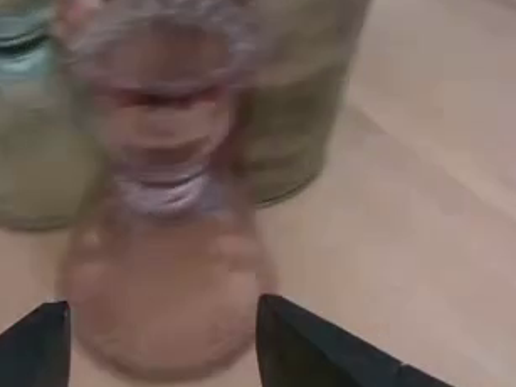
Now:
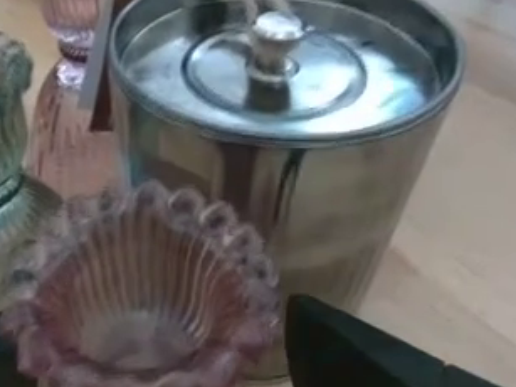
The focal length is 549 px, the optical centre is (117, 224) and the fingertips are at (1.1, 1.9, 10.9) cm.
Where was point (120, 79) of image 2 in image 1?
out of view
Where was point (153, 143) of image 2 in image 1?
out of view
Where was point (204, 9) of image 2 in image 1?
out of view
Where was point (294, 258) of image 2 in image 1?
[263, 76]
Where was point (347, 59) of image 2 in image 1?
out of view
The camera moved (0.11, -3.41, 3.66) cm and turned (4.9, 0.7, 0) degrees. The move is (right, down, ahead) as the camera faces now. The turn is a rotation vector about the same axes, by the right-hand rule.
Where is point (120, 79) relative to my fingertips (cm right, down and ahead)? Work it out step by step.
Match in image 1: out of view, so can't triangulate
Estimated depth ≈ 11.7 cm
Right of the camera = (x - centre x) * depth / focal length = (120 - 117) * 11.7 / 549 = 0.1 cm
Down from the camera = (y - centre y) * depth / focal length = (79 - 224) * 11.7 / 549 = -3.1 cm
From the fingertips = (right, down, depth) - fingertips = (0.1, -3.1, 11.7) - (1.1, 1.9, 10.9) = (-1.0, -5.0, 0.8) cm
Between the fingers? no
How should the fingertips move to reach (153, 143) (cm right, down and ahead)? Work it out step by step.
Match in image 1: out of view, so can't triangulate
Estimated depth ≈ 11.4 cm
Right of the camera = (x - centre x) * depth / focal length = (153 - 117) * 11.4 / 549 = 0.7 cm
Down from the camera = (y - centre y) * depth / focal length = (143 - 224) * 11.4 / 549 = -1.7 cm
From the fingertips = (right, down, depth) - fingertips = (0.7, -1.7, 11.4) - (1.1, 1.9, 10.9) = (-0.4, -3.6, 0.5) cm
Between the fingers? no
